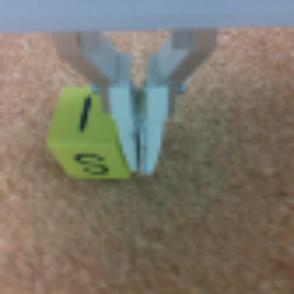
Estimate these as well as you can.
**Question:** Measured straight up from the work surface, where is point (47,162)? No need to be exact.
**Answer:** About 0.00 m

